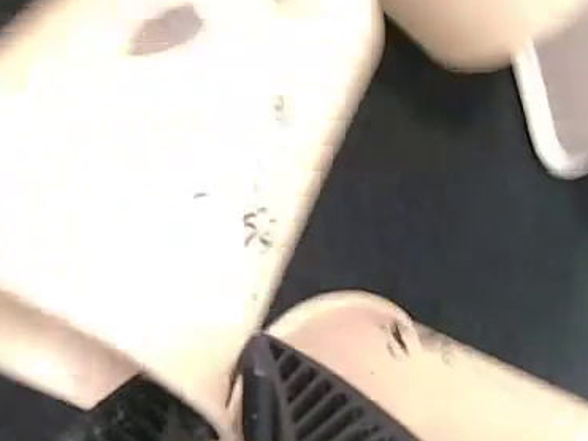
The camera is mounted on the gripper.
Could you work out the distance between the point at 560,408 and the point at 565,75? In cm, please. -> Around 11.4 cm.
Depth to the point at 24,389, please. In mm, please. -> 163 mm from the camera.
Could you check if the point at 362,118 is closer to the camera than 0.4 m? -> Yes
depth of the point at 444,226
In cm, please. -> I'd say 23.0 cm.
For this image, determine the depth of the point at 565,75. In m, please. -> Somewhere near 0.221 m.
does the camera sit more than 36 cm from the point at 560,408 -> No
